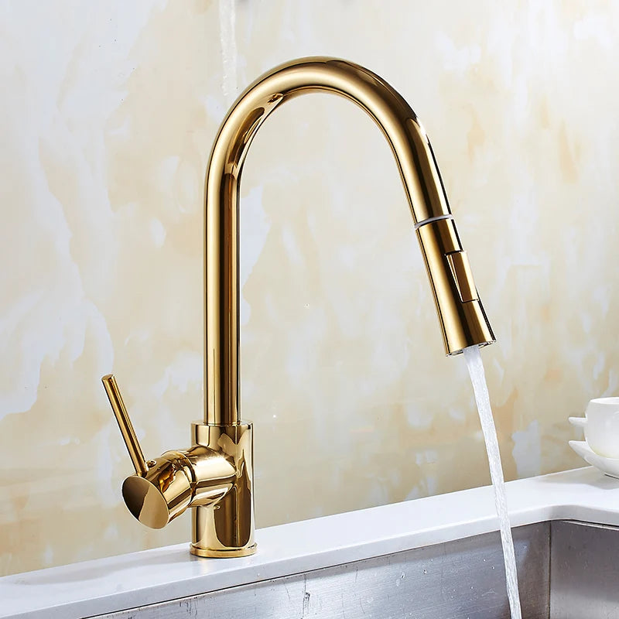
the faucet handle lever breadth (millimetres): 10
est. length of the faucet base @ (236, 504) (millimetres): 110
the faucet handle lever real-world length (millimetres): 87
